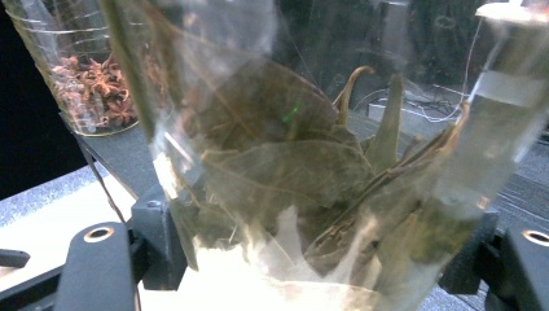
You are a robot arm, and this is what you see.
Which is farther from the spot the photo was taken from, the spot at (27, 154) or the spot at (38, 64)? It would be the spot at (27, 154).
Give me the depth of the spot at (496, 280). Looks like 7 centimetres.
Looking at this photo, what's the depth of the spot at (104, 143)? Depth: 23 centimetres.
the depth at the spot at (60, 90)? 22 centimetres, roughly.
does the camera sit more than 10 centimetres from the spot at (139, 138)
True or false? true
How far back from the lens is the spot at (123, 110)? Estimated at 24 centimetres.
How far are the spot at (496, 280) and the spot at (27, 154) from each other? Around 133 centimetres.
